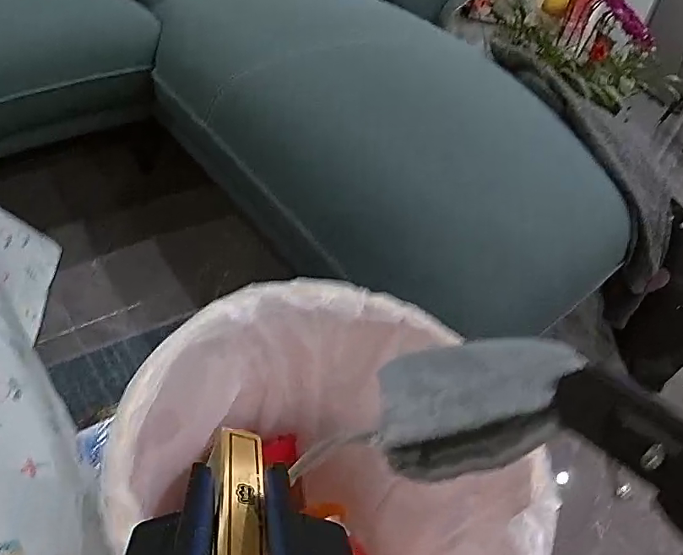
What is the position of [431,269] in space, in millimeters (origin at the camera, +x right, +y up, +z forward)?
(96, 9, 547)

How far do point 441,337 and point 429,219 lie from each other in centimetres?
25.9

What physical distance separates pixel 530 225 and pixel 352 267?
23.9 centimetres

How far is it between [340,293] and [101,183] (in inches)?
35.01

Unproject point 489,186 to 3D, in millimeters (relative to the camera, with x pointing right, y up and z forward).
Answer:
(192, 118, 645)

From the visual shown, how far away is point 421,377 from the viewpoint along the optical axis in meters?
0.166

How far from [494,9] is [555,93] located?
2.794ft

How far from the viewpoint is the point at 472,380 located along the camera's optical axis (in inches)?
6.20

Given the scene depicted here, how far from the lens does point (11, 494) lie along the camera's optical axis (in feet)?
0.656

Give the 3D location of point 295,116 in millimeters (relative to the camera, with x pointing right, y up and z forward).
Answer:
(-53, 208, 652)

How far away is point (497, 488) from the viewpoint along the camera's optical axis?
305 millimetres

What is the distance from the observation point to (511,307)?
559 mm

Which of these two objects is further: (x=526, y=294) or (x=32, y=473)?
(x=526, y=294)

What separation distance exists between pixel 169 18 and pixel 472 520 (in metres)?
0.909

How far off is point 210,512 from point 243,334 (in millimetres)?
210

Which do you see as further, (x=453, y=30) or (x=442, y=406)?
(x=453, y=30)

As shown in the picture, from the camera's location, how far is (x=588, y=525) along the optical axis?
833 millimetres

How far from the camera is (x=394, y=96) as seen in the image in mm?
723

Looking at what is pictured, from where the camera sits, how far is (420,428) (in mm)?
149

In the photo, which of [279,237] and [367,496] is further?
[279,237]

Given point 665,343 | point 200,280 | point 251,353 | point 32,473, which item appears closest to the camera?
point 32,473

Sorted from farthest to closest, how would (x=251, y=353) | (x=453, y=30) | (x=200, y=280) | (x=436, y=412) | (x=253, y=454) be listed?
(x=453, y=30) → (x=200, y=280) → (x=251, y=353) → (x=436, y=412) → (x=253, y=454)

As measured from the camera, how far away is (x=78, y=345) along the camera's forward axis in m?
0.753
